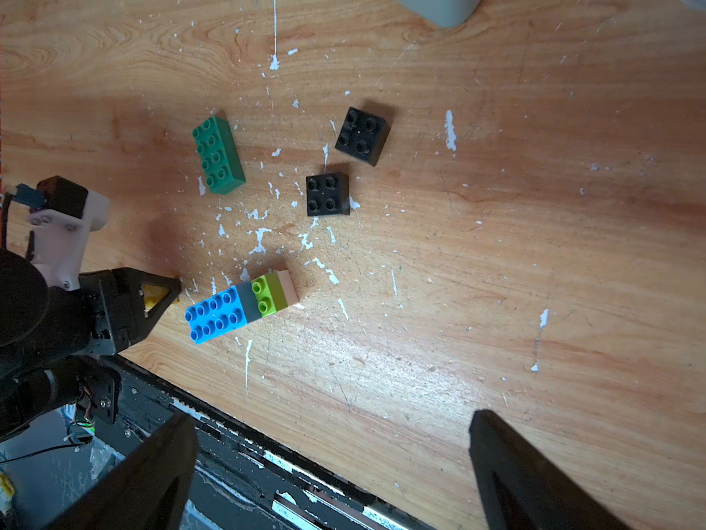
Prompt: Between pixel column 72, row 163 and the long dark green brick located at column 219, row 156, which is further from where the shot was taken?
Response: Pixel column 72, row 163.

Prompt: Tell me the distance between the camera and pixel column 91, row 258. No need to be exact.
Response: Pixel column 91, row 258 sits about 397 millimeters away.

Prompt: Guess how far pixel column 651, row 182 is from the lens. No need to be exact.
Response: Roughly 190 millimeters.

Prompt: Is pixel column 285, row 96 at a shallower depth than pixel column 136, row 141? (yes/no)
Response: yes

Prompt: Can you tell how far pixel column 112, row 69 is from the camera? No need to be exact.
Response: It's about 351 millimeters away.

